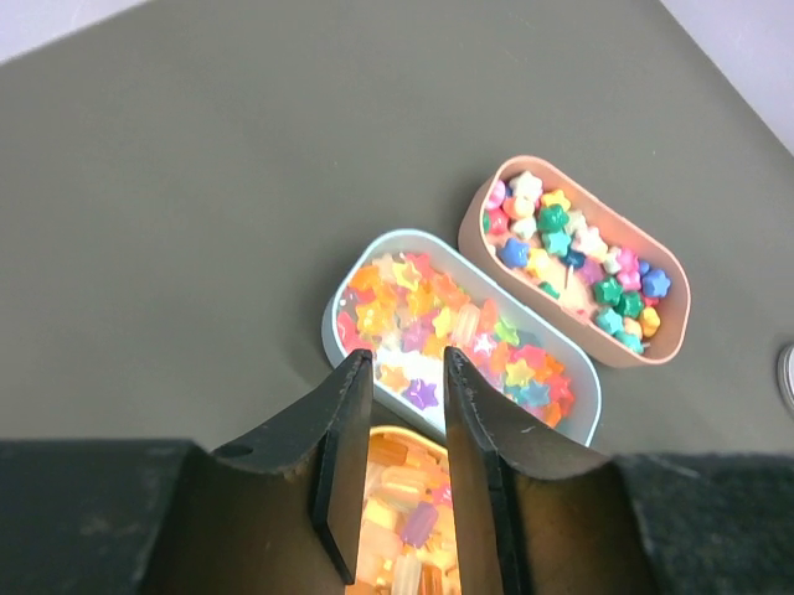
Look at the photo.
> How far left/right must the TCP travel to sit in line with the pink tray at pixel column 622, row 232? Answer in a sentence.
Centering the tool tip on the pink tray calls for a sideways translation of 7 inches right.
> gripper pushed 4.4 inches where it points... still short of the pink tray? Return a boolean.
True
